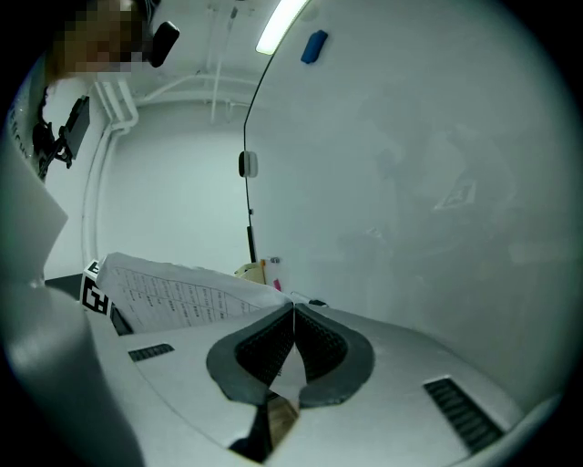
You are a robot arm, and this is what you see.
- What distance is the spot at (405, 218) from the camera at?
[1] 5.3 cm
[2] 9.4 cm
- 2
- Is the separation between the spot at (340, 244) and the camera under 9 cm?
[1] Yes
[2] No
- 2
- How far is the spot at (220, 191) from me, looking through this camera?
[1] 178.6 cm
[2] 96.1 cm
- 1
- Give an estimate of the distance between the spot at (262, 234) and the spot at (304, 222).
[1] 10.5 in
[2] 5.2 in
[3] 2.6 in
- 1
